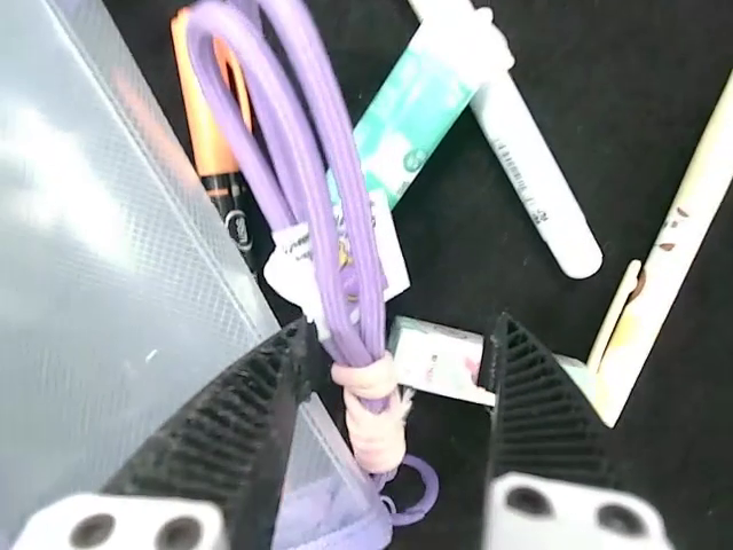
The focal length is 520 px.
**Quick check: how far is the spot at [379, 17] from the small eraser at [441, 361]? (in centimetres)**
9.7 cm.

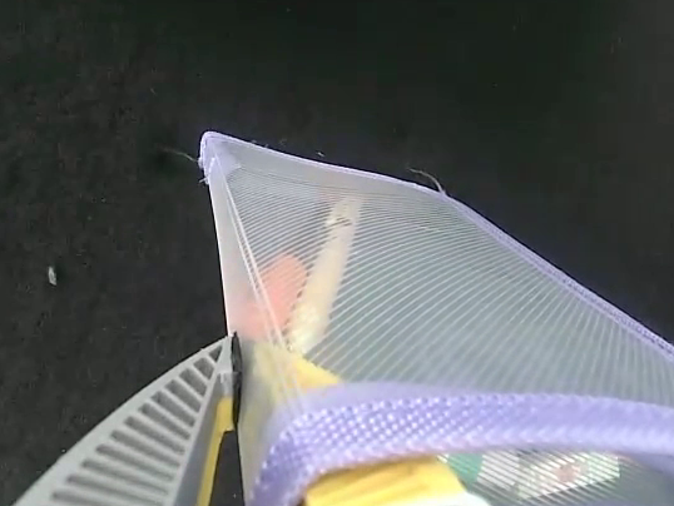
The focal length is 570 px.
**Quick check: how far is the spot at [407, 350] from the orange eraser at [276, 282]? (in centimetres)**
5.2 cm.

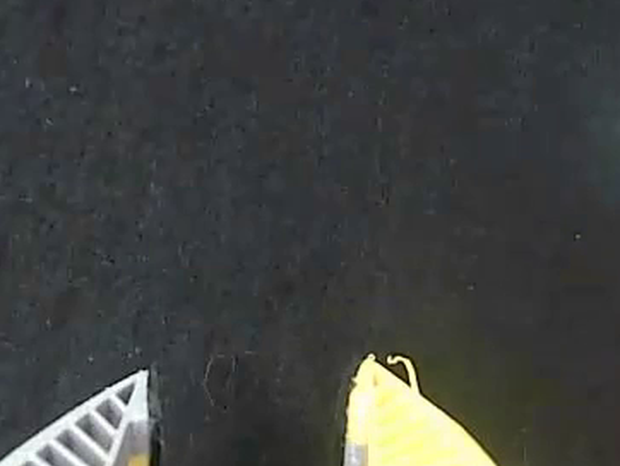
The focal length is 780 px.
**Quick check: how far is the spot at [386, 400] from the spot at [369, 336]? (in centimetres)**
4.5 cm.

